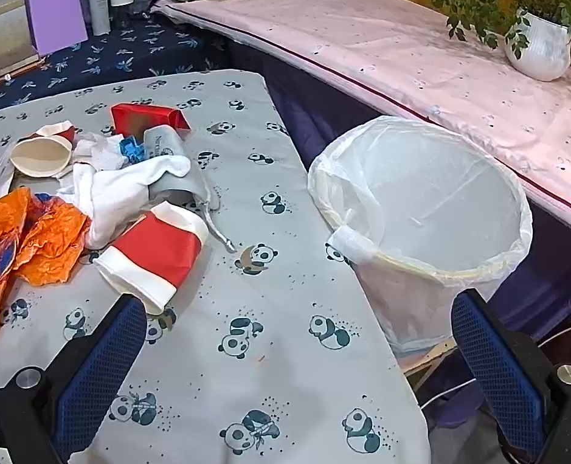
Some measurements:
If you measured from the camera, would pixel [87, 429] or pixel [436, 431] be closer? Answer in a sentence.

That would be pixel [87, 429].

Can you tell how far pixel [224, 300] is from the camera? Answer in a sentence.

I'd estimate 295 mm.

From this vantage point, how far off is pixel [35, 337]? Tell me briefly.

Maybe 255 mm.

From the camera, how far is pixel [89, 287]? Answer in a sentence.

It's roughly 296 mm from the lens.

Distance from camera to pixel [27, 250]: does it exceed 100 mm? Yes or no?

Yes.

Let me know the depth of pixel [13, 115]. Tell me briefly.

Roughly 530 mm.

